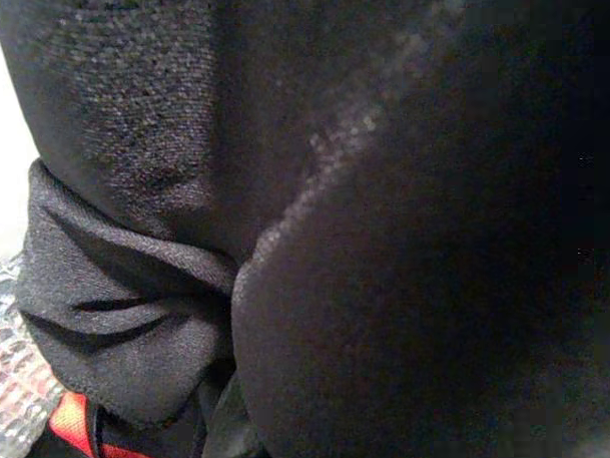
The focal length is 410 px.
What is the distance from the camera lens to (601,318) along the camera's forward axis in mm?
63

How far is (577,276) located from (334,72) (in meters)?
0.051

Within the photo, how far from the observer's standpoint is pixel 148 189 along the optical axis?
0.065m

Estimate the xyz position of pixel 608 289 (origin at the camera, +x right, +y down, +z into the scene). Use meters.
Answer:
(0.047, 0.009, 0.062)

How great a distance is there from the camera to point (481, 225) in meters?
0.065

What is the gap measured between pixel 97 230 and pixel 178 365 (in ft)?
0.111

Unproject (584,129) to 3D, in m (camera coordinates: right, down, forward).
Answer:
(0.039, -0.014, 0.056)

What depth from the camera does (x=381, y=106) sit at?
0.206 ft

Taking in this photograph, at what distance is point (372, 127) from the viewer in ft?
0.211

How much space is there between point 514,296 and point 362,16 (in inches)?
2.02

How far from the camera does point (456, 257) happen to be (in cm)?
6.8

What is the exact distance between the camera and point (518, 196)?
0.062 m

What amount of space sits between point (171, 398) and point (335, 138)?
0.216 feet

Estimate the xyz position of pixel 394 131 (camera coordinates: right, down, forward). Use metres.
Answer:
(0.014, -0.015, 0.063)

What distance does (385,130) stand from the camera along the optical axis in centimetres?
6.4

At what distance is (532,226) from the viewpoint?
0.065 meters

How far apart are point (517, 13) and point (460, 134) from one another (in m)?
0.017

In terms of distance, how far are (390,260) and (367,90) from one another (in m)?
0.028
